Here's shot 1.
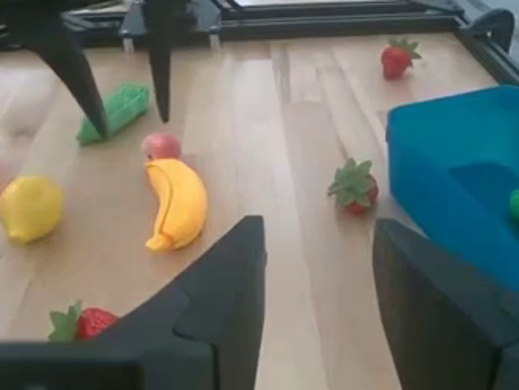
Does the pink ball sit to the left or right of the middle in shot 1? left
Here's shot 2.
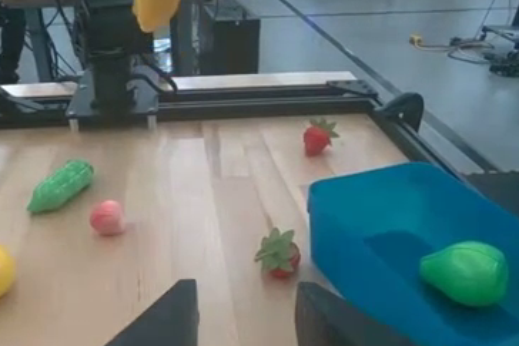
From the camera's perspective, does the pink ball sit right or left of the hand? left
